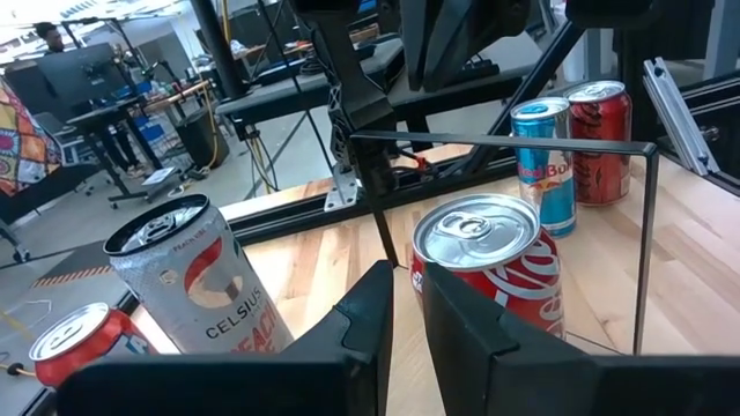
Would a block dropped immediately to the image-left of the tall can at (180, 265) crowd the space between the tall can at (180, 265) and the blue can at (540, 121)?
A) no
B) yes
A
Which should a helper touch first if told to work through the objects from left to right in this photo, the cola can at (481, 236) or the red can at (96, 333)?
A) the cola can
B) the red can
B
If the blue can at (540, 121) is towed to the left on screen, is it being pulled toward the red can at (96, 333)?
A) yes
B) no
A
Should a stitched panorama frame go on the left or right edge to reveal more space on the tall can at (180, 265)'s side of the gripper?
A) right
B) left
B
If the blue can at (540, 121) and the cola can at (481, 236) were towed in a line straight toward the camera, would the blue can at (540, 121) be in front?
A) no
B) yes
A
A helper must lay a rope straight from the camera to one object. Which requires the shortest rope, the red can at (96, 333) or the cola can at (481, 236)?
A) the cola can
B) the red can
A
